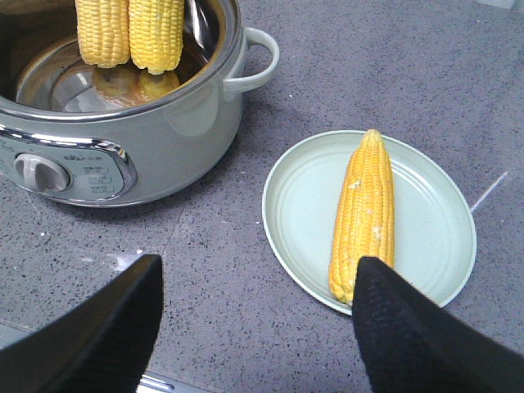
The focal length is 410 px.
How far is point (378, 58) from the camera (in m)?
0.548
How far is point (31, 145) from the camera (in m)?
0.285
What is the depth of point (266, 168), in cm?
43.1
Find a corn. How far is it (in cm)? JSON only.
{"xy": [364, 223], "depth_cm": 34.4}
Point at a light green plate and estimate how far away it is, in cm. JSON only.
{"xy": [435, 237], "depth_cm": 38.4}
